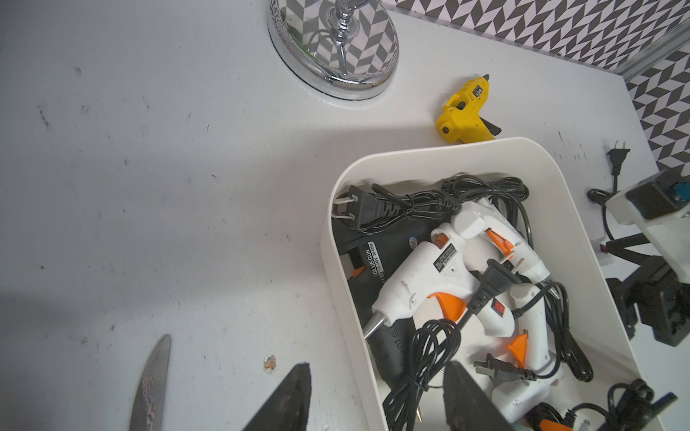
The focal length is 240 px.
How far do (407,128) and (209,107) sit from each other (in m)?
0.22

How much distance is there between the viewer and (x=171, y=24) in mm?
231

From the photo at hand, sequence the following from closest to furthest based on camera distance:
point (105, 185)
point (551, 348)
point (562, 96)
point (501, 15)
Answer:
point (105, 185)
point (551, 348)
point (501, 15)
point (562, 96)

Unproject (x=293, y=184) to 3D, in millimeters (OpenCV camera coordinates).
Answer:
(-64, -38, 234)

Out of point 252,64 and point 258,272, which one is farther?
point 252,64

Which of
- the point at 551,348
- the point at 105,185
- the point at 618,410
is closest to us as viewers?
the point at 105,185

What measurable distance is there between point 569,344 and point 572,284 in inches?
2.22

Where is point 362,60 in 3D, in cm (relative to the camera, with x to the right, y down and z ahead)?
(0.2, -18.1, 27.9)

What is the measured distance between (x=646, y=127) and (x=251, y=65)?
84.0cm

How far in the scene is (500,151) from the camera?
23.8cm

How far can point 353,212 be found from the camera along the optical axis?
19.4 centimetres

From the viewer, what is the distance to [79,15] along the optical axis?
0.671 feet

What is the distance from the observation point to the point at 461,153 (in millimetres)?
217

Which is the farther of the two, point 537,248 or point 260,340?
point 537,248

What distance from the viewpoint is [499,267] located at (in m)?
0.21

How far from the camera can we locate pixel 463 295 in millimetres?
208

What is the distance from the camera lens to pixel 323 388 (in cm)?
20.1

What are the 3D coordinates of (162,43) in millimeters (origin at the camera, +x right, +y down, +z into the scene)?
(-183, -159, 223)

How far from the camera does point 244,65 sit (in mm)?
247

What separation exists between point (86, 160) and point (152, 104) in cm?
6.4

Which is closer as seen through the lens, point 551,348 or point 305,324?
point 305,324

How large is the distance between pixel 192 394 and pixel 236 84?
0.25 metres

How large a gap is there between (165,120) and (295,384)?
0.781 feet
